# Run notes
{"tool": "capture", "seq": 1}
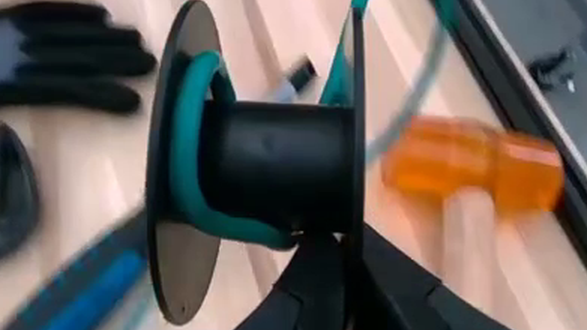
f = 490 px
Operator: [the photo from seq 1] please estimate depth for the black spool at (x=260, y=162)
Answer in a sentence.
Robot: The picture puts the black spool at (x=260, y=162) at a depth of 10.5cm.
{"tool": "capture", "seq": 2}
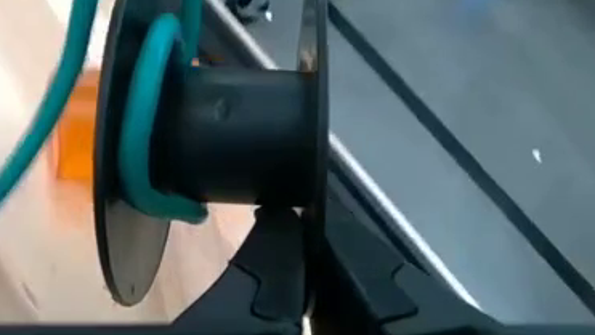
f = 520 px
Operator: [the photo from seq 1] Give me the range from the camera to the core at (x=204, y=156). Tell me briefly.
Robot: The depth of the core at (x=204, y=156) is 10.6cm.
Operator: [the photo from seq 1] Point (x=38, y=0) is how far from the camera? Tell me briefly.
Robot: Point (x=38, y=0) has a depth from the camera of 34.4cm.
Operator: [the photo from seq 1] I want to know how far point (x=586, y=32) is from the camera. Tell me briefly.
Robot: The depth at point (x=586, y=32) is 123.5cm.
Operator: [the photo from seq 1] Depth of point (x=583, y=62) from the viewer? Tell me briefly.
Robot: Along the camera's viewing axis, point (x=583, y=62) is 128.1cm out.
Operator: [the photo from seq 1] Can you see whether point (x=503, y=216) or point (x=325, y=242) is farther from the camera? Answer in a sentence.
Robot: Of the two, point (x=503, y=216) and point (x=325, y=242), the farther is point (x=503, y=216).
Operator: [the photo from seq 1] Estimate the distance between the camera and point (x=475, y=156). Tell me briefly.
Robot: Point (x=475, y=156) is at a depth of 28.3cm.
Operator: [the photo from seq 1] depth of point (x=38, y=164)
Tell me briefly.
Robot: Point (x=38, y=164) sits 30.6cm from the camera.
